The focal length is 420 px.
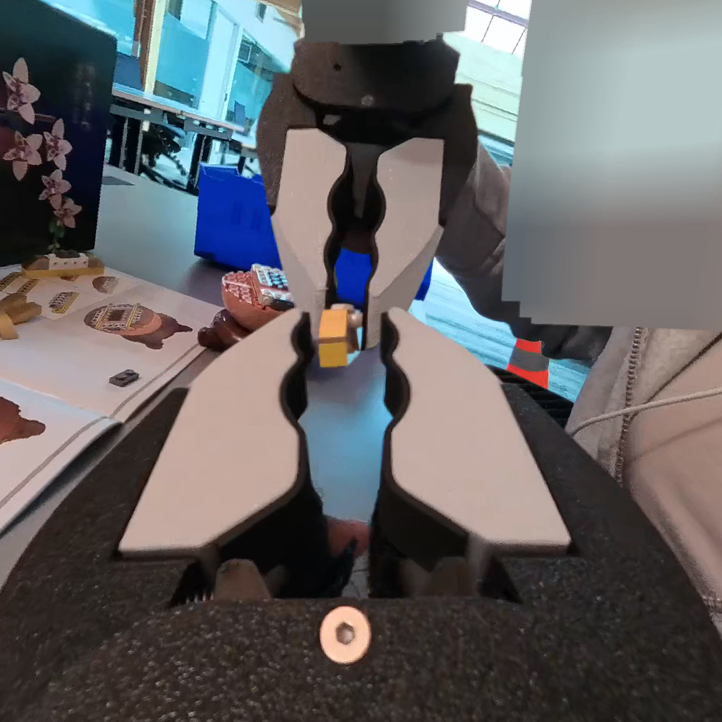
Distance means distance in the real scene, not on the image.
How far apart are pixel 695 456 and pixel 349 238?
194mm

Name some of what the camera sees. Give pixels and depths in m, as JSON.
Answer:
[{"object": "counter", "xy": [153, 231], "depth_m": 0.539}, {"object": "open instruction booklet", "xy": [61, 361], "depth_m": 0.248}, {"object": "gold-and-white brick strip", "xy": [334, 339], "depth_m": 0.124}, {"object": "round orange-brown pot model", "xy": [248, 302], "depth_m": 0.290}]

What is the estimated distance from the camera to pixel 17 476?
17.1cm

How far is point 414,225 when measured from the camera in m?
0.16

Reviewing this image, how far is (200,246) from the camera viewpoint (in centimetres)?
47.9

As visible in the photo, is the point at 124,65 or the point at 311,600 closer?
the point at 311,600

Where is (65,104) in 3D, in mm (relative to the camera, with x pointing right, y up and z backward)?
(-234, 202, -312)

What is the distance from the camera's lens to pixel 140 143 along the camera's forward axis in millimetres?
2990

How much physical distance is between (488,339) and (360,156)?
3160mm

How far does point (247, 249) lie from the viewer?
0.48 m

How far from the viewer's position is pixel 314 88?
0.567 ft

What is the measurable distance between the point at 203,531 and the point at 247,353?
48 millimetres

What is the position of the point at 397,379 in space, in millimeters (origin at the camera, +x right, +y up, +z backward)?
(8, -4, -102)

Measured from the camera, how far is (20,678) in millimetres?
50

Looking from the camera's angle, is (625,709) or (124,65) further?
(124,65)

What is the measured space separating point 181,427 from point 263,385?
1.9 centimetres

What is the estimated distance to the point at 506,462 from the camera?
3.07 inches
